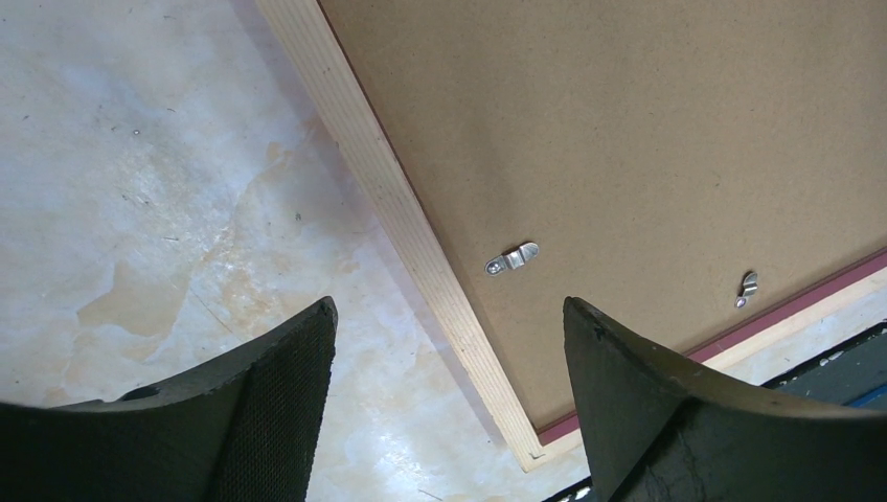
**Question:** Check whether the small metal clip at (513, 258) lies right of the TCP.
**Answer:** Yes.

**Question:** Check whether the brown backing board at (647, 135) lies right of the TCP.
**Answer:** Yes.

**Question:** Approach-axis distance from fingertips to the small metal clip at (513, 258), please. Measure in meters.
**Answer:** ~0.043 m.

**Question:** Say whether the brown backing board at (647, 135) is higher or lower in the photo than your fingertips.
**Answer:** Higher.

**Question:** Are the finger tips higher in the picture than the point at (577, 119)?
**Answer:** No.

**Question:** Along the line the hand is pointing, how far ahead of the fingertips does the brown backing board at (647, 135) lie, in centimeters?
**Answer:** ~7.9 cm.

